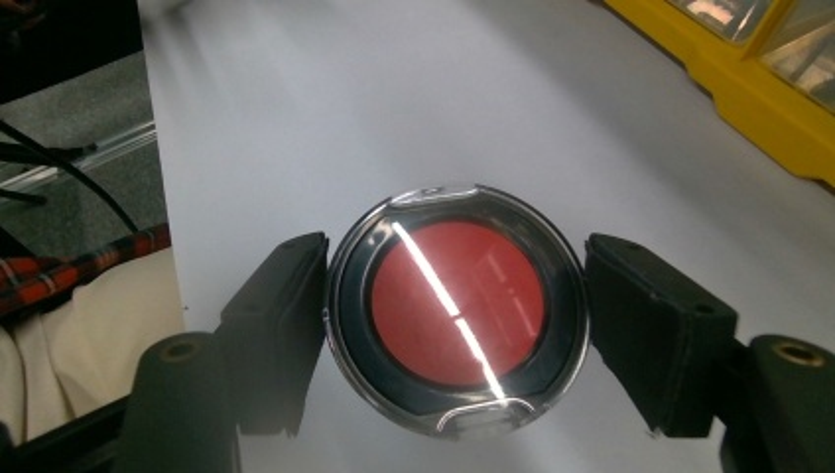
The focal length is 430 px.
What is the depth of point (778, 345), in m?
0.064
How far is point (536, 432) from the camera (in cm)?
16.4
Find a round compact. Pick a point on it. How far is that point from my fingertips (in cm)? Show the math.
Where the fingertips would meet: at (450, 260), depth ≈ 11.2 cm
Round compact: at (455, 312), depth ≈ 9.4 cm
Forward = object depth − fingertip depth = 9.4 − 11.2 = -1.8 cm
Right of the fingertips ≈ 0.0 cm
Down from the fingertips ≈ 1.0 cm
Distance = √(forward² + right² + down²) = √((-1.8)² + 0.0² + 1.0²) = 2.1 cm
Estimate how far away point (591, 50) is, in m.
0.266
